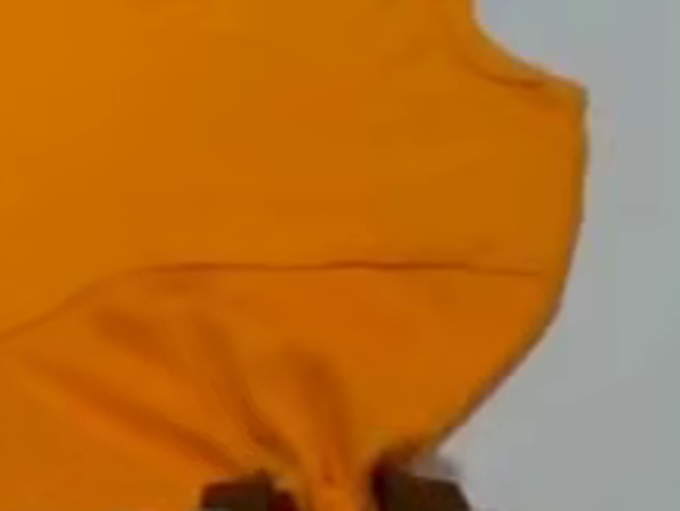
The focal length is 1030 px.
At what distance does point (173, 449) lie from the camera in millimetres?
240

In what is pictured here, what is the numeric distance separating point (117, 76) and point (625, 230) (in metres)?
0.21

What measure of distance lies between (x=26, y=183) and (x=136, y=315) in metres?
0.10

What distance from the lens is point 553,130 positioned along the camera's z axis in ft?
1.18

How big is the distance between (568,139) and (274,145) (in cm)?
10.0

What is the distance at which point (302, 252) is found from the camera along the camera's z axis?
0.30m

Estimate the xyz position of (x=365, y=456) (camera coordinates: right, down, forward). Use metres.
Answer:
(0.005, 0.046, 0.236)

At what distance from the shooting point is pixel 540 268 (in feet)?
0.97

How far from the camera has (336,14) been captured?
0.45 m

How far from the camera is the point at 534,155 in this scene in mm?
346

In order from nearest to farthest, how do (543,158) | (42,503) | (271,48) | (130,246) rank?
(42,503) < (130,246) < (543,158) < (271,48)

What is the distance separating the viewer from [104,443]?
9.46 inches

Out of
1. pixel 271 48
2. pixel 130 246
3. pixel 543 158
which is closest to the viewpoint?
pixel 130 246

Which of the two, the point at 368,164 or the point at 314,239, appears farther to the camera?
the point at 368,164

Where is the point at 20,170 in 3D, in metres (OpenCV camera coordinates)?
(-0.112, -0.030, 0.352)

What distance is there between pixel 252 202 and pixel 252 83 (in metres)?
0.09

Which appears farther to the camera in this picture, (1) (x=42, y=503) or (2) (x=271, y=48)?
(2) (x=271, y=48)

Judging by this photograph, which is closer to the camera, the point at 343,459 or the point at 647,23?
the point at 343,459

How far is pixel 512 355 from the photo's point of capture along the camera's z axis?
10.54 inches

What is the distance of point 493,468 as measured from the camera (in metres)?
0.24

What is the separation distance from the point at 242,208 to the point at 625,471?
0.14 meters

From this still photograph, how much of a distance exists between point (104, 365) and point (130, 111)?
0.15 metres

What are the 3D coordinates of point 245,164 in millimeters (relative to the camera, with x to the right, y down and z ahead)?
(-33, -31, 348)
